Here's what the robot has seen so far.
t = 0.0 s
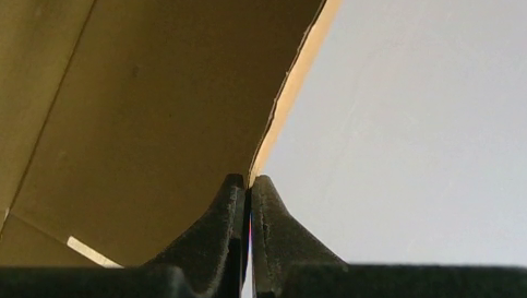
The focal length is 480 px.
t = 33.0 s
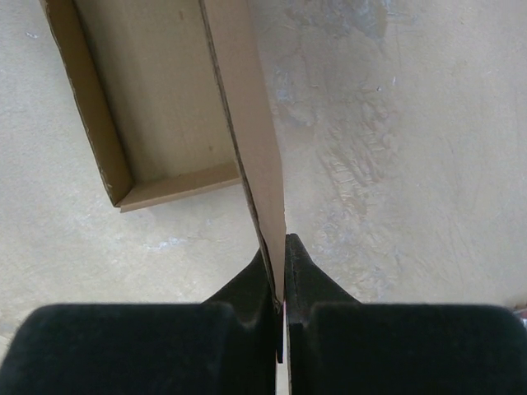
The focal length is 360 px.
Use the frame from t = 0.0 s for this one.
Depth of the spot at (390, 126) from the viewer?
59.8 centimetres
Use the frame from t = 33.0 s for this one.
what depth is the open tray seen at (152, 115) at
23.4 centimetres
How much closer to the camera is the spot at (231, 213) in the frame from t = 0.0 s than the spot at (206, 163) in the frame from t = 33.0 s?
13.7 centimetres
